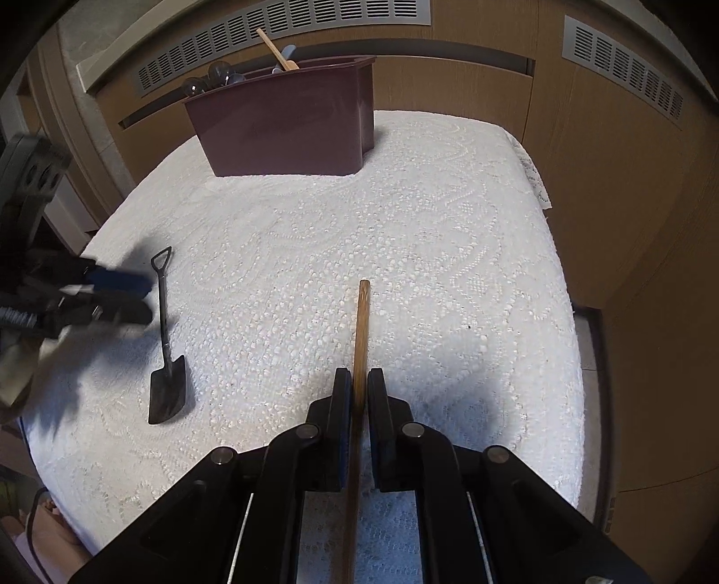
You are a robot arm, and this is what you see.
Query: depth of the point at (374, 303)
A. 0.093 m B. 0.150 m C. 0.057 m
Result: B
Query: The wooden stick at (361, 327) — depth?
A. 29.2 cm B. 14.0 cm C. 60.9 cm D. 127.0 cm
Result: B
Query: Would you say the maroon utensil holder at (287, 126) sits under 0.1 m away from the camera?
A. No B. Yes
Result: A
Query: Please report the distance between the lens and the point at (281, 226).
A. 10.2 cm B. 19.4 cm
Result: B
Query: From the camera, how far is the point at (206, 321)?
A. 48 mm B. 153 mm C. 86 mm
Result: B
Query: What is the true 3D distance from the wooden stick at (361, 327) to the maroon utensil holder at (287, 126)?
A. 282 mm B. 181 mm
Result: B
